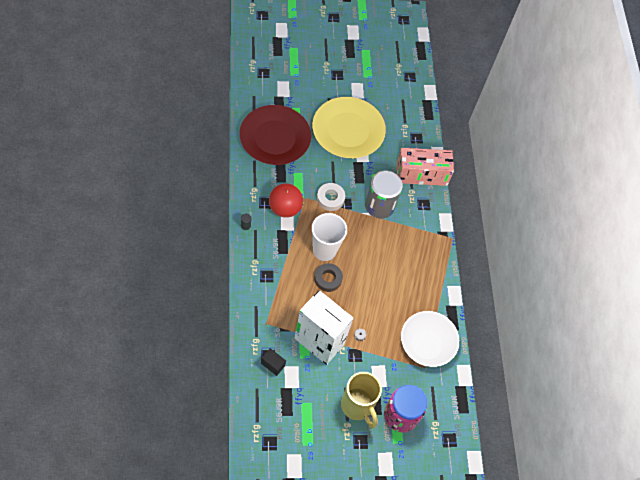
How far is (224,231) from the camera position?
276.0cm

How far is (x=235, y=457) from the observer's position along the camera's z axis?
1.850 meters

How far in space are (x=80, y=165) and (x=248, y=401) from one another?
1.241m

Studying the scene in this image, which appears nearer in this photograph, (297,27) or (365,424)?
(365,424)

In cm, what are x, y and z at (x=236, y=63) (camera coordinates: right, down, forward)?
(-21.8, -46.1, 231.3)

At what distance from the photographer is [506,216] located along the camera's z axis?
103.22 inches

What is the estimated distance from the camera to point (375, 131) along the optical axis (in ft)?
7.366

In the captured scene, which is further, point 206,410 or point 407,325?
point 206,410

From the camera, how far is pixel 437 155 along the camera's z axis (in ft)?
7.075

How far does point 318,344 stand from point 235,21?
3.165 feet

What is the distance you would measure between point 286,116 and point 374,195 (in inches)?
13.61

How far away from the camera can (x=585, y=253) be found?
6.703ft

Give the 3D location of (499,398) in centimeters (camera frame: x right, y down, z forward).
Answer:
(52.7, 46.5, 259.8)

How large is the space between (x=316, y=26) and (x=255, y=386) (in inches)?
40.18

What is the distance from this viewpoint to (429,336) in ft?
6.598

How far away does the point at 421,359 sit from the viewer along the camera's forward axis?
6.491 feet
